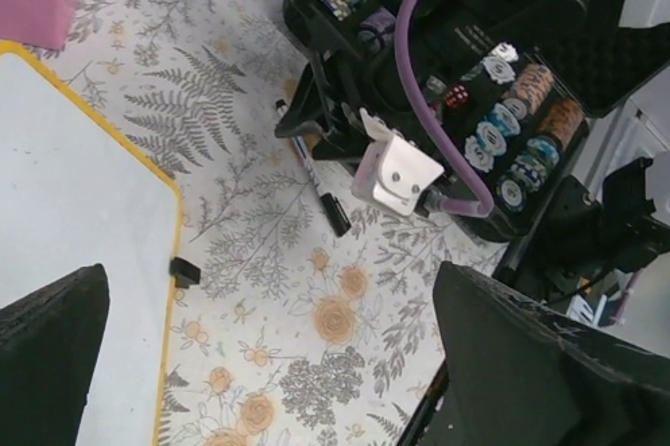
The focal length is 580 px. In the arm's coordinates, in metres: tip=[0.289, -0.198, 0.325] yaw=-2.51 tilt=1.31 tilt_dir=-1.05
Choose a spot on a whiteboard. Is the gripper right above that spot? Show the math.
Whiteboard: pixel (42, 228)
Spot straight below the gripper: (117, 380)
Offset right in the picture ≈ -0.057 m
Offset up in the picture ≈ 0.064 m
Picture right, in the arm's axes = (cos(yaw), sin(yaw)) = (cos(-2.51), sin(-2.51)) = (-0.807, -0.590)
Picture up, in the arm's axes = (-sin(yaw), cos(yaw)) = (0.590, -0.807)
Move = offset right × picture right + offset up × picture up = -0.057 × (-0.807, -0.590) + 0.064 × (0.590, -0.807) = (0.084, -0.018) m
Target = tip + move = (0.289, -0.198) + (0.084, -0.018) = (0.373, -0.216) m
Length of the move = √(0.084² + (-0.018)²) = 0.086 m
Lined up (within 0.02 m)? 0.086 ≥ 0.02, so no
